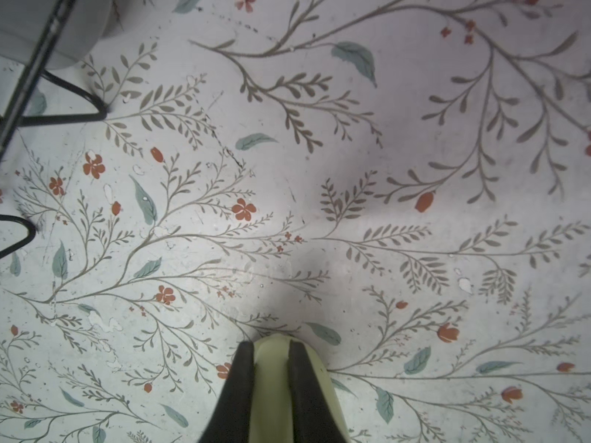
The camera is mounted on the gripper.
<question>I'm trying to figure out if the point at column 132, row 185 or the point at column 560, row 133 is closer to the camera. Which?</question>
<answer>point at column 560, row 133</answer>
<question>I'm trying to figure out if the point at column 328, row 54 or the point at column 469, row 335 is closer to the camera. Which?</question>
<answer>point at column 328, row 54</answer>
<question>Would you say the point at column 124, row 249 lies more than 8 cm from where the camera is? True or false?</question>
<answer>true</answer>
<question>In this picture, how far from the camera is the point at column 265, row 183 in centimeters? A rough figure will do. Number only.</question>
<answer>15</answer>
